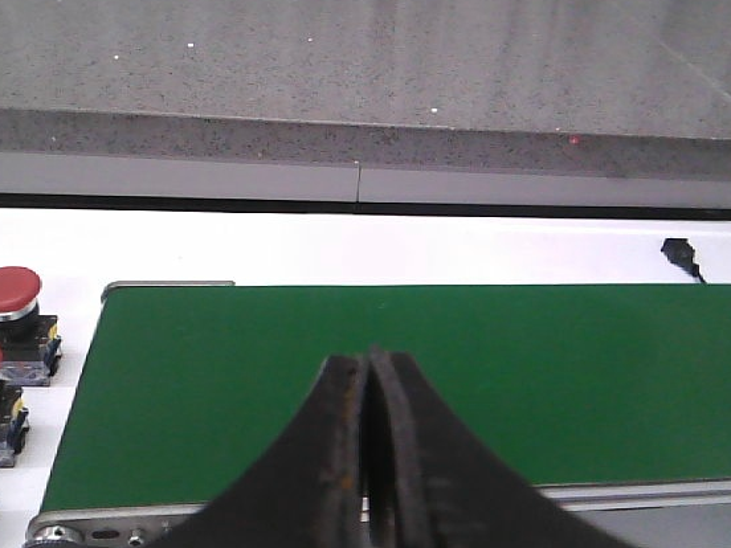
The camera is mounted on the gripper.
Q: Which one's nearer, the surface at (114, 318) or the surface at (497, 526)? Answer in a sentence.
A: Checking the surface at (114, 318) against the surface at (497, 526), the one with less depth is the surface at (497, 526).
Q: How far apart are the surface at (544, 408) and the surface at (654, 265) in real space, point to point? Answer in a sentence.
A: The vector from the surface at (544, 408) to the surface at (654, 265) has a length of 11.5 in.
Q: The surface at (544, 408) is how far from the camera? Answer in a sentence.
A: The range from the camera to the surface at (544, 408) is 14.1 in.
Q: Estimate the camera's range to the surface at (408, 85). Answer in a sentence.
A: The surface at (408, 85) appears at a camera distance of 24.2 in.
